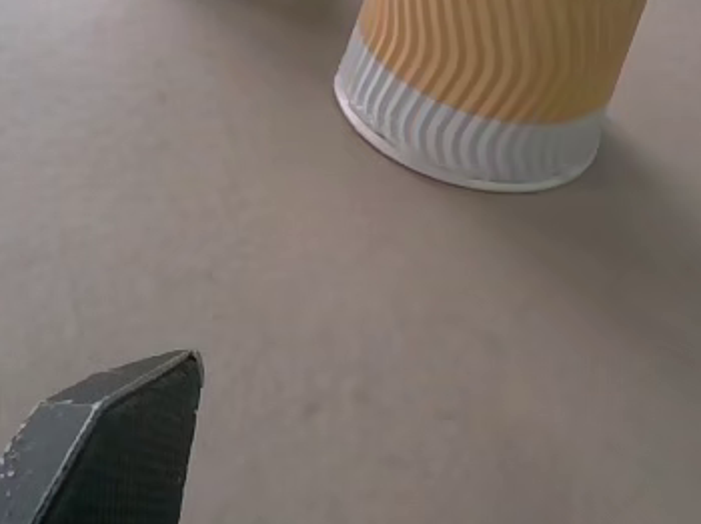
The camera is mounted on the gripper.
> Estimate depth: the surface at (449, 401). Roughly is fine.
Around 0.14 metres.
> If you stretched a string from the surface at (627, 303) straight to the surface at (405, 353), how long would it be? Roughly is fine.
Around 0.05 metres.
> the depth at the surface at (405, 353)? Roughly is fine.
Around 0.15 metres.
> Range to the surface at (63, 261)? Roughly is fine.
Around 0.15 metres.
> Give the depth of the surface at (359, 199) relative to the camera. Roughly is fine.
Around 0.18 metres.
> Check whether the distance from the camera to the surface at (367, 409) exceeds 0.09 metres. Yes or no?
Yes.
